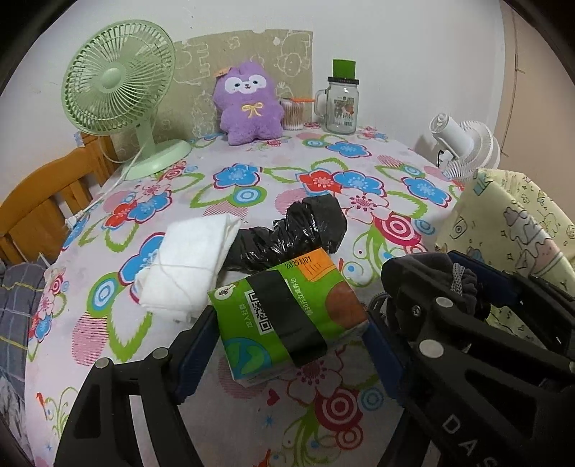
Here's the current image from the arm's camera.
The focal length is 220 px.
point (355, 164) depth (from camera) (inches) ... 13.0
point (332, 238) / point (368, 333) distance (inches) ... 3.0
sensor-to-point (445, 91) distance (inches) ... 20.5
viewer distance to point (268, 405) (inches) ... 4.3
point (372, 296) vs point (368, 333) farther ... point (372, 296)
camera-nearest of point (449, 161) and point (332, 238) ... point (332, 238)
point (449, 161) distance from point (372, 296) (inches) ... 28.9
